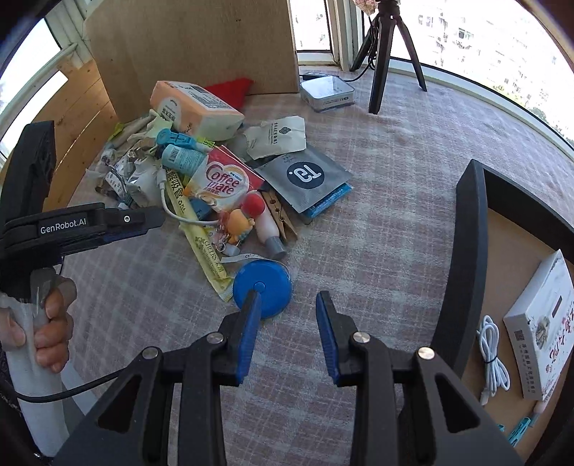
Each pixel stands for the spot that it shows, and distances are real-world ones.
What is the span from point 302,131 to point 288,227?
12.6cm

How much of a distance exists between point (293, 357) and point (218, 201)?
15.3cm

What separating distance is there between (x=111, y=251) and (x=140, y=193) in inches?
4.35

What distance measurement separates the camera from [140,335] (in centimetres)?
18.9

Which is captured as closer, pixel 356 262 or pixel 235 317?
pixel 235 317

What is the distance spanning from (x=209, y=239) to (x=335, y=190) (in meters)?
0.131

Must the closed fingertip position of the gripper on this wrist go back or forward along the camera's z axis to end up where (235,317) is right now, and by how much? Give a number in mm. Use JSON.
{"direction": "back", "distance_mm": 37}

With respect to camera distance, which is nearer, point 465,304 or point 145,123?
point 465,304

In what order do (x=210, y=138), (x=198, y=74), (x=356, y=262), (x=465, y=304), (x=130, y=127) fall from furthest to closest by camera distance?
(x=130, y=127) → (x=198, y=74) → (x=210, y=138) → (x=356, y=262) → (x=465, y=304)

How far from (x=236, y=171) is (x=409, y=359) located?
20.1cm

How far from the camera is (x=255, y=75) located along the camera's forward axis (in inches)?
11.72

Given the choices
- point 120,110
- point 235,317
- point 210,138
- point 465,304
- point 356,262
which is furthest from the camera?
point 120,110

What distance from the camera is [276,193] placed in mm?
218

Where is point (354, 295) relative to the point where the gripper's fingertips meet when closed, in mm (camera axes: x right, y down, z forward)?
(54, 10, 44)

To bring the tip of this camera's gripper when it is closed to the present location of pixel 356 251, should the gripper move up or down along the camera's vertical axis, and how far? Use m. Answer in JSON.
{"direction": "up", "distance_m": 0.025}

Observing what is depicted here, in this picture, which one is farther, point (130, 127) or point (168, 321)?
point (130, 127)

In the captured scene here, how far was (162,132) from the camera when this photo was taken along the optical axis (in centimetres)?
20.0

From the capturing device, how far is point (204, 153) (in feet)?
0.694

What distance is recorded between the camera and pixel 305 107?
288mm

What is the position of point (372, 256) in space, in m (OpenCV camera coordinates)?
(0.074, 0.015, 0.184)

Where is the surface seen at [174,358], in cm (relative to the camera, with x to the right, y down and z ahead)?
(-4.3, 4.5, 6.6)

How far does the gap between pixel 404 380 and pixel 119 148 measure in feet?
1.980

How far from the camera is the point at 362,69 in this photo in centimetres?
32.5

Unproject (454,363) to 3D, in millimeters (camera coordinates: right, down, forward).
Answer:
(107, 80, 94)

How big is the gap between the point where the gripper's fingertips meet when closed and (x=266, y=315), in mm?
50

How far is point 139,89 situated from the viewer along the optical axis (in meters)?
0.351

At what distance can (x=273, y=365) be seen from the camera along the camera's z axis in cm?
16.0
